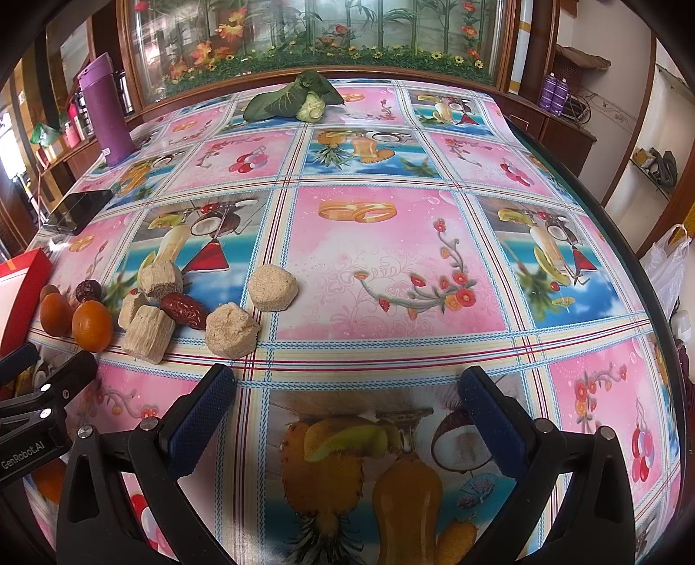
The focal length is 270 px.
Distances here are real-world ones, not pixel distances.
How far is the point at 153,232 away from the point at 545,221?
33.5cm

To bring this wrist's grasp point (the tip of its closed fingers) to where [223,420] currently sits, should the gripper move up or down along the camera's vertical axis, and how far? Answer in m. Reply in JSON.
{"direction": "down", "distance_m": 0.020}

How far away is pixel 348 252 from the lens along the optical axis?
15.5 centimetres

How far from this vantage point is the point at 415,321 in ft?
0.421

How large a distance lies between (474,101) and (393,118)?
178 millimetres

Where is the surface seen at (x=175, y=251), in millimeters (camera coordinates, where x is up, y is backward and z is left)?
(27, -158, 118)

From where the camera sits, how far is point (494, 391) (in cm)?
8.1

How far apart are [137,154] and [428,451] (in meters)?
0.532

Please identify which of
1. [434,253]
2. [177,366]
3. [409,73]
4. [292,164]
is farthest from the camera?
[409,73]

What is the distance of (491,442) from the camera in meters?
0.072

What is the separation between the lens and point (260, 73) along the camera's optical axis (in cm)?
82.6

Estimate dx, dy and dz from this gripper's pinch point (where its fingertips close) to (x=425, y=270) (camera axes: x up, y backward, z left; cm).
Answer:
(4.8, -1.9, -4.4)

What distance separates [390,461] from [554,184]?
339 millimetres

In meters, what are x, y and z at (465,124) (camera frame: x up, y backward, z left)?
(0.251, -0.317, -0.181)

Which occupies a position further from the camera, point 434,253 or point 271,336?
point 434,253

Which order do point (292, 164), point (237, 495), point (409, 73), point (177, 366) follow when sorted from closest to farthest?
point (237, 495), point (177, 366), point (292, 164), point (409, 73)

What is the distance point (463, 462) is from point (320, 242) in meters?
0.140

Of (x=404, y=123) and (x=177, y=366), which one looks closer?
(x=177, y=366)

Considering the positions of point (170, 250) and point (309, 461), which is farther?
point (170, 250)

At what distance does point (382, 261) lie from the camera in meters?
0.151

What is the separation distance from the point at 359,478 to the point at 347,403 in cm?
3.3

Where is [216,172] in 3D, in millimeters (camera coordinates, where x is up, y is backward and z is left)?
(115, -221, 126)

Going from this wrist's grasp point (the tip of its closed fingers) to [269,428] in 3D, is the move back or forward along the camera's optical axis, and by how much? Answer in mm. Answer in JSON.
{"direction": "back", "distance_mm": 32}

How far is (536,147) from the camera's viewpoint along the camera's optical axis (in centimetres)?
29.9

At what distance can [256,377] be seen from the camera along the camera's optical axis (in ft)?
0.364

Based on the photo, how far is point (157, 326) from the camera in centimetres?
10.4

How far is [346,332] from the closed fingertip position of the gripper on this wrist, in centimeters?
1.7
